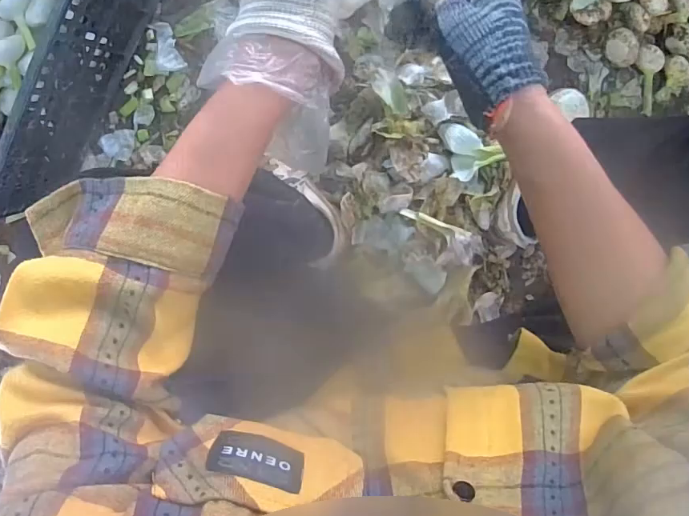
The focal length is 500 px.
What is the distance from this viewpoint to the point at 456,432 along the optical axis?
24.9 cm

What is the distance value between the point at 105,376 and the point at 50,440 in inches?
1.81

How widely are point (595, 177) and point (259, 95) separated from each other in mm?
202

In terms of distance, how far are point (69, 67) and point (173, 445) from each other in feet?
1.622

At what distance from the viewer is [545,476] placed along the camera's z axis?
0.724 ft

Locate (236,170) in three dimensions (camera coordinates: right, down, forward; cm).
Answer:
(-5.9, -4.8, 26.3)

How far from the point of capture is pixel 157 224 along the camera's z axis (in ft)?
0.804

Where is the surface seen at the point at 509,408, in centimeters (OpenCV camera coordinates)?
(9.4, 8.5, 25.7)

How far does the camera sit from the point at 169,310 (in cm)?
26.2

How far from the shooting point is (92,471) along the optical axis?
195 millimetres

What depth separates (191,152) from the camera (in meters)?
0.248

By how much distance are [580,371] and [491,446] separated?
11.4 cm

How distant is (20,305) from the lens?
226mm

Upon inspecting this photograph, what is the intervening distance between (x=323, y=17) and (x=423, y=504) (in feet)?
0.830

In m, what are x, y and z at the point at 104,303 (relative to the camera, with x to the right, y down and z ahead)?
(-0.124, 0.027, 0.237)

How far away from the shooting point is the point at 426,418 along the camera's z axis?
0.264 metres

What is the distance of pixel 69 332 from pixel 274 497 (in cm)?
13.3

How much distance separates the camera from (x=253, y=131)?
0.265 metres
